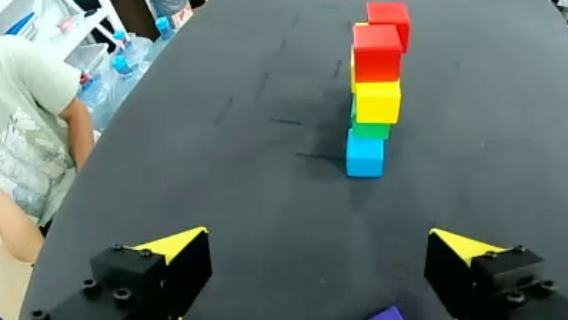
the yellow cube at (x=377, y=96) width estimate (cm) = 3.1
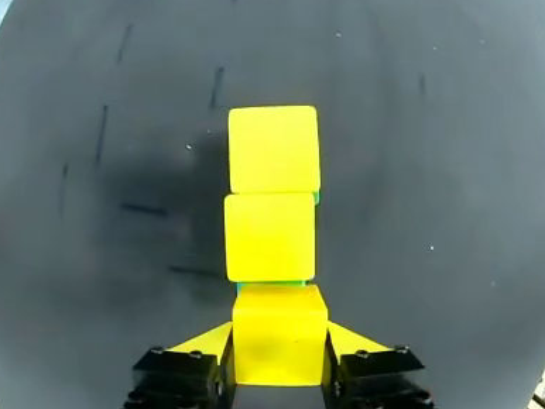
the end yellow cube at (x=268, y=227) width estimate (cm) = 2.9
